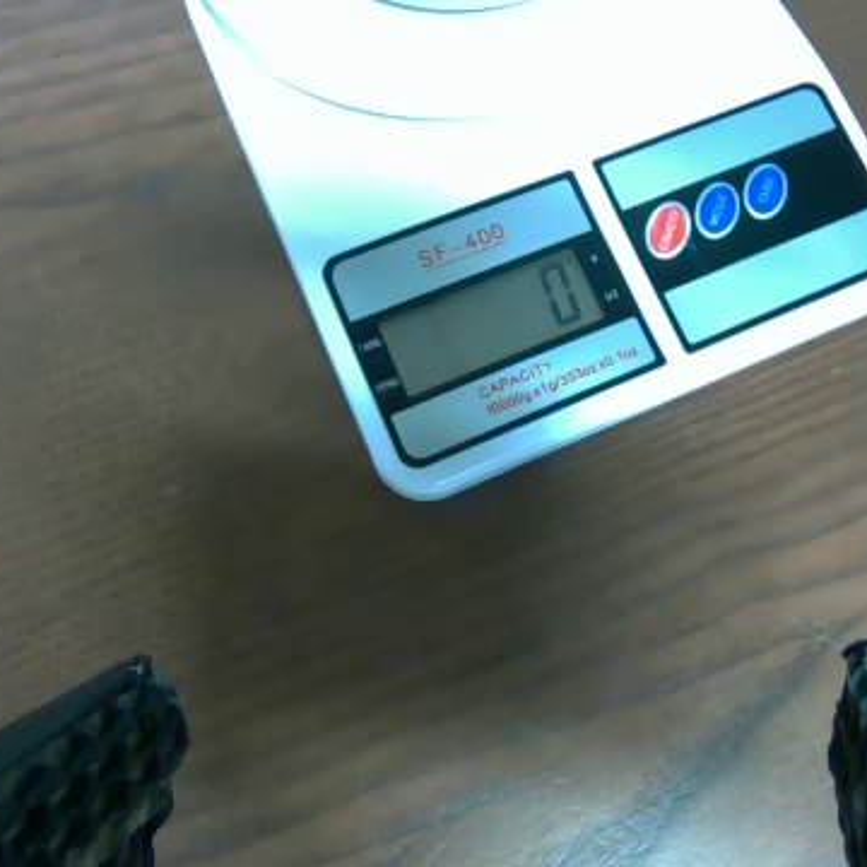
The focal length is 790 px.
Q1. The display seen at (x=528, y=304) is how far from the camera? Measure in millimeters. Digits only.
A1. 191

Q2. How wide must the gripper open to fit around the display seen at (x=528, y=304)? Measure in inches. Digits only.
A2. 0.8

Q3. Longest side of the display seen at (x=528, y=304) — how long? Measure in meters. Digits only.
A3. 0.051

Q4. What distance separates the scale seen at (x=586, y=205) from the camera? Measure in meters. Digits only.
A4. 0.197

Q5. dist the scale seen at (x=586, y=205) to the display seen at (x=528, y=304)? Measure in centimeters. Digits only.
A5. 3.1

